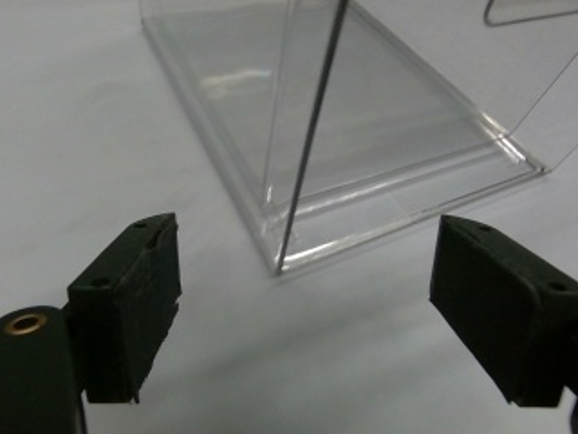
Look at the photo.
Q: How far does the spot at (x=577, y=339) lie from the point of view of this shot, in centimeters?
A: 6.8 cm
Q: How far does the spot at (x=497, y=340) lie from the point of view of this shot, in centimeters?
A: 7.7 cm
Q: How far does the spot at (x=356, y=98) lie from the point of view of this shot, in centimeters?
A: 22.4 cm
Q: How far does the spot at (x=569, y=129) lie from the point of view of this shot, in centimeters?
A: 20.3 cm
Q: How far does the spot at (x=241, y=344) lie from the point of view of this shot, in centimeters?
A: 13.0 cm
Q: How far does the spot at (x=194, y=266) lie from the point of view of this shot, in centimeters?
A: 14.5 cm
